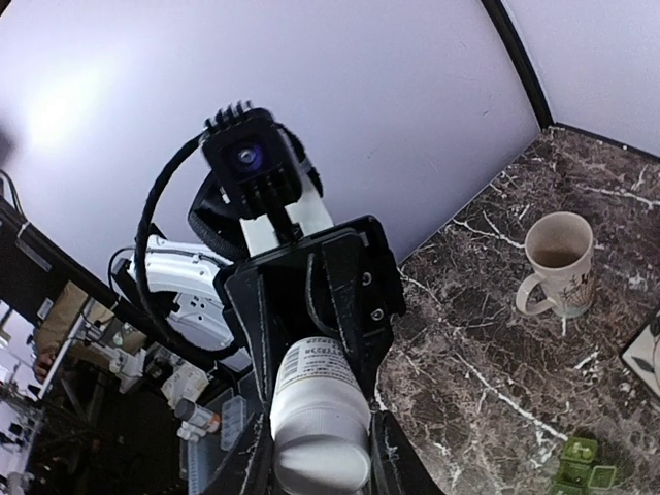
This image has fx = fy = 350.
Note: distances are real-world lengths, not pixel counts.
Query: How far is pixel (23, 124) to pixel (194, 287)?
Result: Approx. 498 mm
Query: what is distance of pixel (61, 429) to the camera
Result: Approx. 2331 mm
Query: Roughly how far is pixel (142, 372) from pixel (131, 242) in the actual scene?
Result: Approx. 779 mm
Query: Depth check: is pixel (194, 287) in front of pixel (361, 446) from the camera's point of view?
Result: No
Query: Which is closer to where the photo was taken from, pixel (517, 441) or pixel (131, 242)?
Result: Pixel (517, 441)
